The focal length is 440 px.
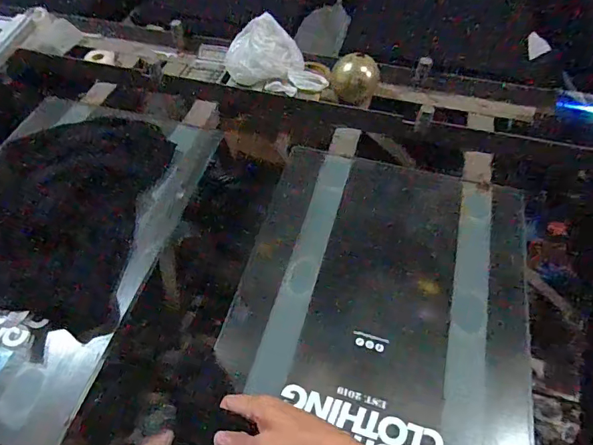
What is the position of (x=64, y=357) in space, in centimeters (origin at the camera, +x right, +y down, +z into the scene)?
(-32.3, 18.7, 58.3)

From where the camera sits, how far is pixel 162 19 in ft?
3.631

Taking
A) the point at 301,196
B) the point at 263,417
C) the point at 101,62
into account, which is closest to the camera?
the point at 263,417

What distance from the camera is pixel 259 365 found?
0.619m

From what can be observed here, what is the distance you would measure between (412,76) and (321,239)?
0.453 meters

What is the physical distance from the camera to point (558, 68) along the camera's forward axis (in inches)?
34.43

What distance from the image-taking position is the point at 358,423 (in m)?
0.549

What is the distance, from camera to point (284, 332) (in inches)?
25.12

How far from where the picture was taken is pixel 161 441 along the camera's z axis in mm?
529

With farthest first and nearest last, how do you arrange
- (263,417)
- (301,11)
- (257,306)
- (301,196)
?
1. (301,11)
2. (301,196)
3. (257,306)
4. (263,417)

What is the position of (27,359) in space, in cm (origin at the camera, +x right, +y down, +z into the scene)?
(-37.3, 19.0, 57.5)

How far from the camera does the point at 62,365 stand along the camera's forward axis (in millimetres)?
577

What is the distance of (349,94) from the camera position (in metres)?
0.923

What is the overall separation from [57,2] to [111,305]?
825 millimetres

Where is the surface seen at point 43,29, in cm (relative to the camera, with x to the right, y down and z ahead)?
(-63.6, -48.5, 104.6)

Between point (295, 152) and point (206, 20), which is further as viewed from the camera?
point (206, 20)

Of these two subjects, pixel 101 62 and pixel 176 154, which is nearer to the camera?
pixel 176 154

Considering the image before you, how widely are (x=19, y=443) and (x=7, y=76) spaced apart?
78.9 centimetres

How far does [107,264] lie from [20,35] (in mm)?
696

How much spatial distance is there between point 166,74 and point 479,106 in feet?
2.251

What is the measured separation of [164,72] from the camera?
100.4cm

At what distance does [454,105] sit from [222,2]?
632mm

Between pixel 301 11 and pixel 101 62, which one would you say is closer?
pixel 101 62
